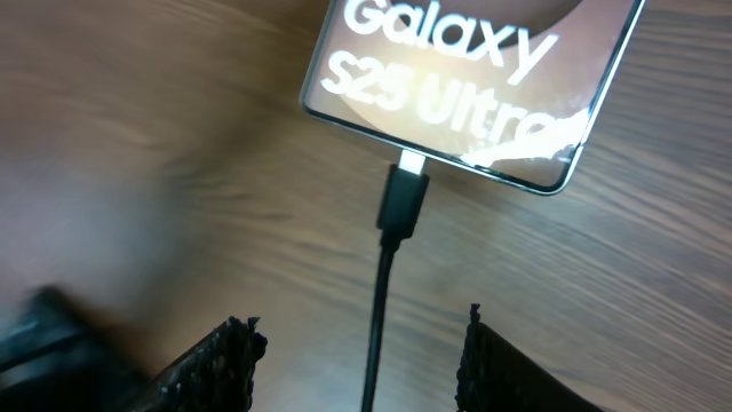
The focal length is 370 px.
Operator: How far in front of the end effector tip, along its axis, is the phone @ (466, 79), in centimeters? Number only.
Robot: 2.7
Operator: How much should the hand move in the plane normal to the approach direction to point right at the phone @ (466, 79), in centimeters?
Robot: 2.6 to the right / 6.1 up
